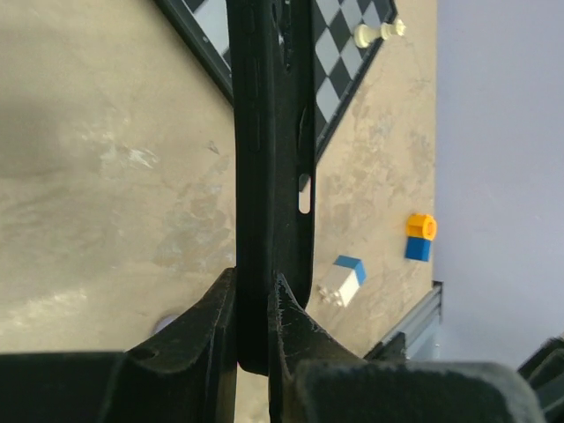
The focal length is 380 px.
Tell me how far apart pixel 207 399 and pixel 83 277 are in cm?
23.8

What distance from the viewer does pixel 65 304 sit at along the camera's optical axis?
0.813ft

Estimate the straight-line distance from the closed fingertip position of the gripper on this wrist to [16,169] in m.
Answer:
0.17

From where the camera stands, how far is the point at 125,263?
0.910 ft

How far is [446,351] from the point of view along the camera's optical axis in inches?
33.25

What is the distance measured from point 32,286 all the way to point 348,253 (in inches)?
15.01

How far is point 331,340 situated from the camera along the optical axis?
0.266ft

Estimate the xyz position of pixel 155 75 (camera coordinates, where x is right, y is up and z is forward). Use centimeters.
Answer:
(-9.5, 10.2, 28.2)

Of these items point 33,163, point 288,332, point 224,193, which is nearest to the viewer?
point 288,332

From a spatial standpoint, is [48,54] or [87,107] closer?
[48,54]

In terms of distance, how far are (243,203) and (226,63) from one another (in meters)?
0.23

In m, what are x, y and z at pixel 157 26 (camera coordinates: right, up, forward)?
(-0.093, 0.137, 0.279)

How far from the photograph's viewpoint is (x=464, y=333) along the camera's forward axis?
2.661 feet

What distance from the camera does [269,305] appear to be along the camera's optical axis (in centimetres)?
10.6

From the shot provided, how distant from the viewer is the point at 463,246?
772mm

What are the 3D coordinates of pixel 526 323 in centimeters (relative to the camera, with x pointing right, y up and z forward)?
(46.9, -21.6, 72.8)

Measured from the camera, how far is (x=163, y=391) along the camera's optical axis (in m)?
0.04

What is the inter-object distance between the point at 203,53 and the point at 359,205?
31.6cm

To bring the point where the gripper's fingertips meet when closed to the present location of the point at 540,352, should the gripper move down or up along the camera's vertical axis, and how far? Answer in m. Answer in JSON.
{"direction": "down", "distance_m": 0.078}

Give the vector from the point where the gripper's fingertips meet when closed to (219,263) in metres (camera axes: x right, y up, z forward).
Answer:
(-0.046, -0.022, 0.200)

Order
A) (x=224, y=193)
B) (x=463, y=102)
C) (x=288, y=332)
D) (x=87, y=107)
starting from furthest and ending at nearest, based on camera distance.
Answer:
(x=463, y=102) > (x=224, y=193) > (x=87, y=107) > (x=288, y=332)

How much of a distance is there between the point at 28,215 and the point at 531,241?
30.28 inches

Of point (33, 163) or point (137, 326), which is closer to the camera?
point (33, 163)

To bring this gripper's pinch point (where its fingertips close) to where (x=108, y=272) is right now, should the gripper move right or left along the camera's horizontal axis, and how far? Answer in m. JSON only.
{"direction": "left", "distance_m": 0.114}

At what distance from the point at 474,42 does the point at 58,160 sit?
2.332 feet

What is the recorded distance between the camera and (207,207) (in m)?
0.33

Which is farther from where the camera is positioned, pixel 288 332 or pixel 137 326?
pixel 137 326
